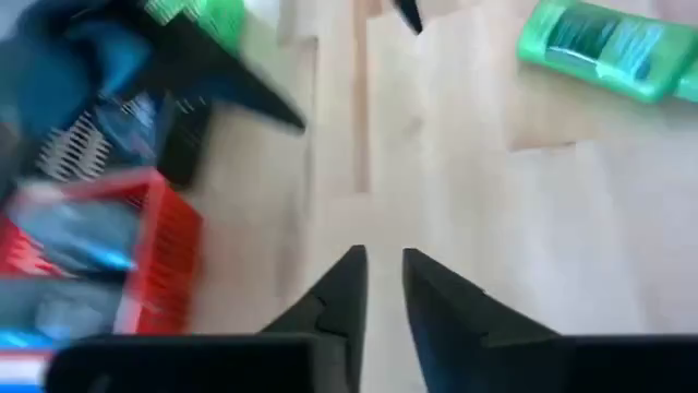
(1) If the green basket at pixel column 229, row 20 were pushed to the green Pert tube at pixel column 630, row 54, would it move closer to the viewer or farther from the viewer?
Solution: closer
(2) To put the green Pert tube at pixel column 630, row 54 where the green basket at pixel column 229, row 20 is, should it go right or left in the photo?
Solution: left
